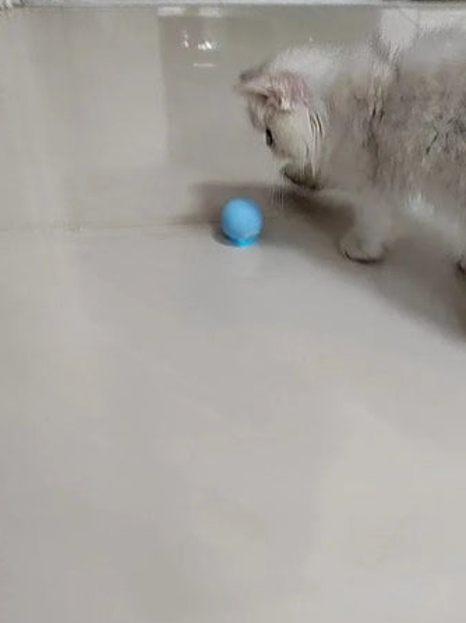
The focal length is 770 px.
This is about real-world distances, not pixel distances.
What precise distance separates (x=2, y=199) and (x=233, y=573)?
2.56ft

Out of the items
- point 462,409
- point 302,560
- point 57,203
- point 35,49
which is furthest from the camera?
point 35,49

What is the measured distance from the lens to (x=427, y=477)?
87cm

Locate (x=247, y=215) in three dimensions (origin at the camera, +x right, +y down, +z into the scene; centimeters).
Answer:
(2, -15, 119)

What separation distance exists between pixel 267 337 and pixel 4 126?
0.73m

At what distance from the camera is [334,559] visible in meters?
0.79

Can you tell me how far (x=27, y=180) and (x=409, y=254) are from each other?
651 mm

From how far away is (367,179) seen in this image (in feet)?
3.54

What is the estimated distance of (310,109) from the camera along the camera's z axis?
1043 millimetres

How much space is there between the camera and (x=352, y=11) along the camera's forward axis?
191 centimetres

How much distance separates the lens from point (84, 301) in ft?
3.60

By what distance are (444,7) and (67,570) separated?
1.69 m

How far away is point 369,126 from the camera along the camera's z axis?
3.32 feet

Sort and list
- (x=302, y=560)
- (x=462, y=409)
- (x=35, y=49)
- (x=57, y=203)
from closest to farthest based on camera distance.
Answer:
(x=302, y=560), (x=462, y=409), (x=57, y=203), (x=35, y=49)

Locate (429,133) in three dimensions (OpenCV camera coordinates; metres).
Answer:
(0.24, -0.21, 0.93)

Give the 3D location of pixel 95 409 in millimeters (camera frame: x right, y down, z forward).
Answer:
(-166, 120, 942)

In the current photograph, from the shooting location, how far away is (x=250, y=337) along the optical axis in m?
1.04

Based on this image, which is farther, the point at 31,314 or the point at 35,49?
the point at 35,49

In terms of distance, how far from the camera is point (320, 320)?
1.07 meters

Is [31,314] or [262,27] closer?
[31,314]

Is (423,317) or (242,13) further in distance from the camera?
(242,13)

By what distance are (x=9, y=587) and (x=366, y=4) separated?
167cm

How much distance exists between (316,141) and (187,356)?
0.35m
